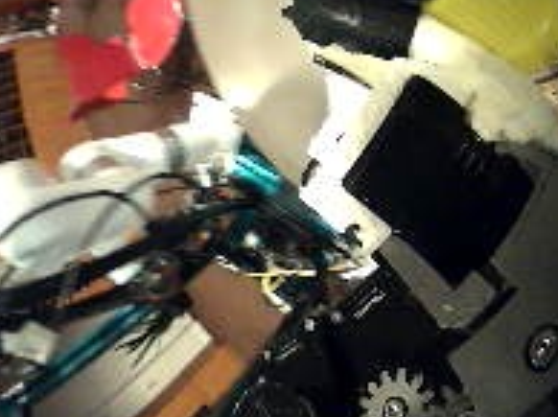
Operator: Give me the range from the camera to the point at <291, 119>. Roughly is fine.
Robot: 31 cm
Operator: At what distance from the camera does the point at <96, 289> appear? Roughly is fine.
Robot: 212 cm
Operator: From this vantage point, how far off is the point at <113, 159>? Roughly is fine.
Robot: 25 cm
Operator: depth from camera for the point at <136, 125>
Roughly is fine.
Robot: 167 cm
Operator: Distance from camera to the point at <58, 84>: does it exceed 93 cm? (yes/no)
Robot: Yes
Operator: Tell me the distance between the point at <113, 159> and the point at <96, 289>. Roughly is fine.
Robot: 299 cm
